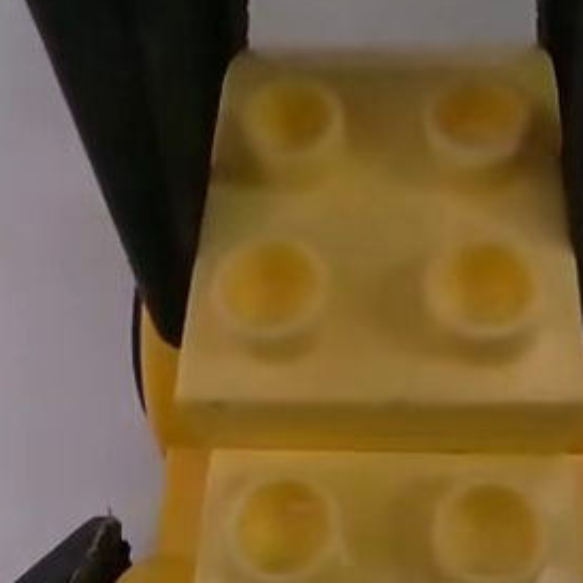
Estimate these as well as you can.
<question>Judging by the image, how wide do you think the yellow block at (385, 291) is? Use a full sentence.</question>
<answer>The true width of the yellow block at (385, 291) is 3.2 cm.</answer>
